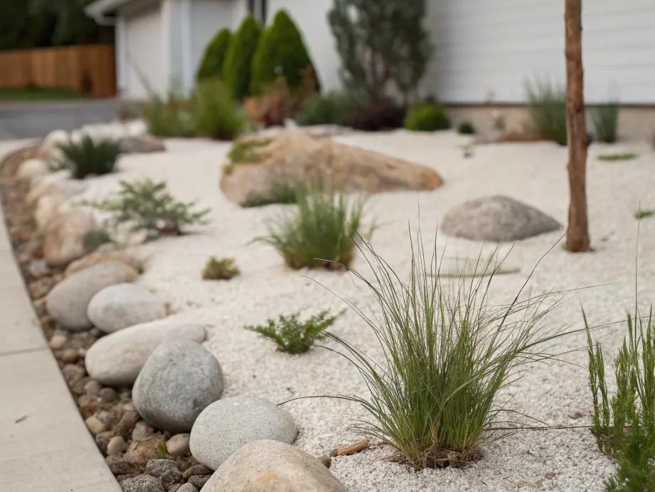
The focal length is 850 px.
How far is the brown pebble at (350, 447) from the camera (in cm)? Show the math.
Edge pixels: (330, 454), (370, 443)
Physical size: about 12.5 cm
Apparent size = sqrt((370 - 330)^2 + (454 - 443)^2) = 41 px
Depth = focal length * physical size / apparent size = 850 * 12.5 / 41 = 259.1 cm
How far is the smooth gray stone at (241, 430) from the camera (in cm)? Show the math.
Edge pixels: (190, 452), (293, 418)
Physical size: about 33.2 cm
Apparent size = sqrt((293 - 190)^2 + (452 - 418)^2) = 108 px
Depth = focal length * physical size / apparent size = 850 * 33.2 / 108 = 261.3 cm
